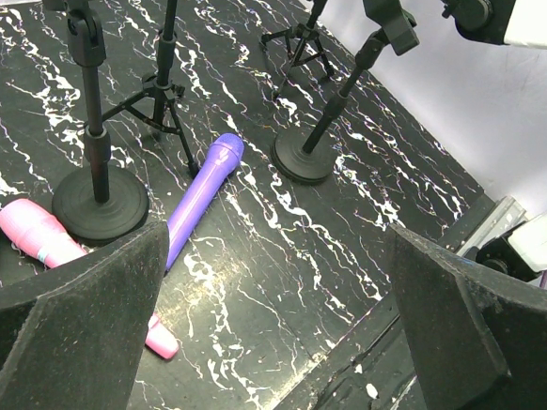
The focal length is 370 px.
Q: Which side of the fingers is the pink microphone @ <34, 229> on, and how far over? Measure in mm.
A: left 256 millimeters
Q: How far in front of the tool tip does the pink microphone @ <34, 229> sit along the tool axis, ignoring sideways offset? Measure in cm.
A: 13 centimeters
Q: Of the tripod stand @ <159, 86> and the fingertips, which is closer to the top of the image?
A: the tripod stand @ <159, 86>
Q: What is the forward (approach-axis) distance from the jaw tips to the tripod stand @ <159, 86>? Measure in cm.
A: 31 centimeters
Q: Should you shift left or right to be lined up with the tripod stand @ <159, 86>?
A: left
